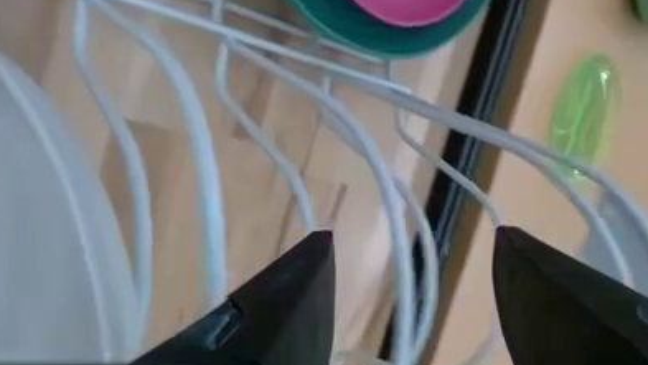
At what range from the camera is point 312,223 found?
380 mm

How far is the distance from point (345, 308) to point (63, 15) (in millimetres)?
281

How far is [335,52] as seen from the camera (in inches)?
14.18

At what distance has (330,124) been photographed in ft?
1.20

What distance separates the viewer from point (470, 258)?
54.1 cm

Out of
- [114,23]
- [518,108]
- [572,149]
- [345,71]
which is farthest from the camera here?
[572,149]

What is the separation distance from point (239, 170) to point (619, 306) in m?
0.28

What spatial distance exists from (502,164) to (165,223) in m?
0.35

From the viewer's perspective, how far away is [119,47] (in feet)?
0.91

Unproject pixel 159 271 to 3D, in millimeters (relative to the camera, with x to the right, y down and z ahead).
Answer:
(-96, 52, 323)

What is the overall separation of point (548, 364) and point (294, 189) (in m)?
0.28

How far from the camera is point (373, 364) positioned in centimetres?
46.8

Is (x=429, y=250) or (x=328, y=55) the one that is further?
(x=429, y=250)

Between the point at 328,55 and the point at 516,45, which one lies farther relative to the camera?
the point at 516,45

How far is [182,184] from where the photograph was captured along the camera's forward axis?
12.46 inches

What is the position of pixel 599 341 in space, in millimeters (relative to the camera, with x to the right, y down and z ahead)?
(35, 20, 65)

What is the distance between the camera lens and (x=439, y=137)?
44.8cm

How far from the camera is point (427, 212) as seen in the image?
46.7 cm

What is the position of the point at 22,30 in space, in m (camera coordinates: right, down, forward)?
(-0.140, -0.071, 0.255)

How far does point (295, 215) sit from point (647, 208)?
69.5cm

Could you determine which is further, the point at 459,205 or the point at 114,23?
the point at 459,205

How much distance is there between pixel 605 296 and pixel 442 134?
385 mm

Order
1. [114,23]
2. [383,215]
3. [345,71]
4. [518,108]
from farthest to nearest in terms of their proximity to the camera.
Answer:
1. [518,108]
2. [383,215]
3. [345,71]
4. [114,23]
